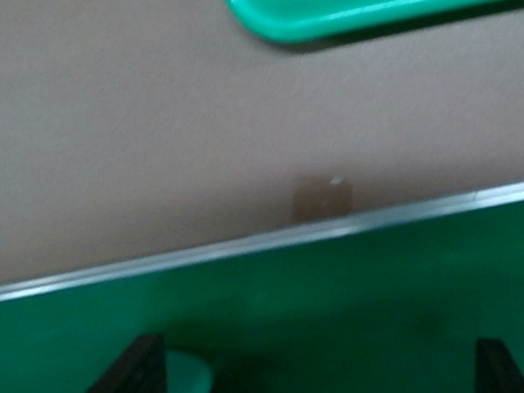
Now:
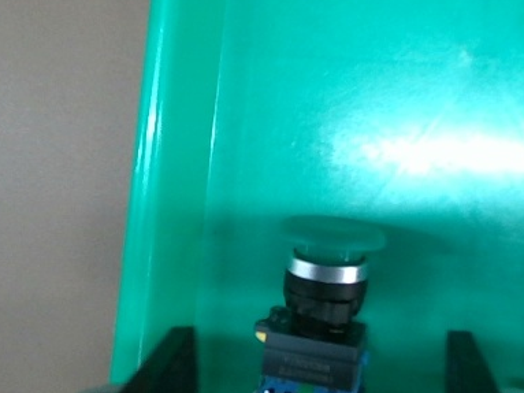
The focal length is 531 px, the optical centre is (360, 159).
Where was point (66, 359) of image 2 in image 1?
out of view
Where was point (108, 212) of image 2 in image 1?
out of view
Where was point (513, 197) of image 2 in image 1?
out of view
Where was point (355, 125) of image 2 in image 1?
out of view
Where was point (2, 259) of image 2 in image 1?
out of view
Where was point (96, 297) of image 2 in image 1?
out of view
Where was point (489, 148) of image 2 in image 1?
out of view
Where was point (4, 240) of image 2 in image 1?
out of view
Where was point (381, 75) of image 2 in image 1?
out of view
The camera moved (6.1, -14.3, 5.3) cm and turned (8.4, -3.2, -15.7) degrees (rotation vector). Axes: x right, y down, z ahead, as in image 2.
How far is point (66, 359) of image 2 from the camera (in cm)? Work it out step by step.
Match in image 1: out of view, so can't triangulate
Depth: about 21.6 cm
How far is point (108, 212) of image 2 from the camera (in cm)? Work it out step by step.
Match in image 1: out of view, so can't triangulate
Depth: about 21.8 cm
